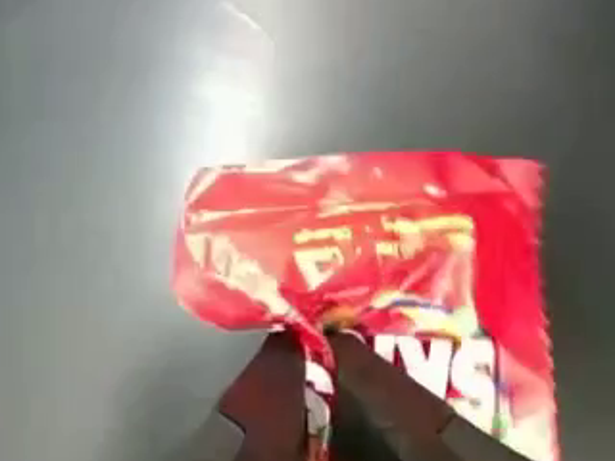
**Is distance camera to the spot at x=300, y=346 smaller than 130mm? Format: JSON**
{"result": true}

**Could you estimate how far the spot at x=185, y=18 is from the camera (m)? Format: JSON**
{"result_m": 0.143}

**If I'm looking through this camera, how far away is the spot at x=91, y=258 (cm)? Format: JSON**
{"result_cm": 14.2}

